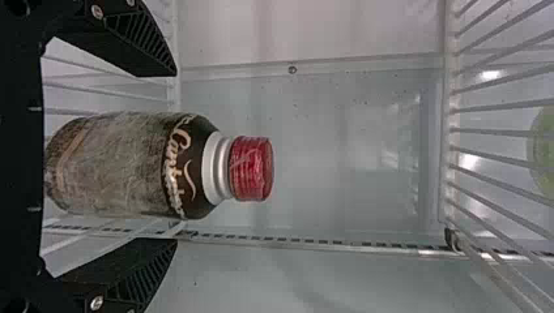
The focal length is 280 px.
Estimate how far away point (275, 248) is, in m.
0.286
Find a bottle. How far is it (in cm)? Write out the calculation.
Pixel: (137, 164)
Edges: (157, 215), (160, 113)
Apparent span = √((160 − 157)² + (215 − 113)²) = 102 px
Actual span ≈ 5.8 cm
Distance = focal length × actual span ÷ apparent span = 280 × 5.8 ÷ 102 = 15.9 cm
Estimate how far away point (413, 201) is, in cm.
29.1
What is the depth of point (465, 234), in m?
0.231
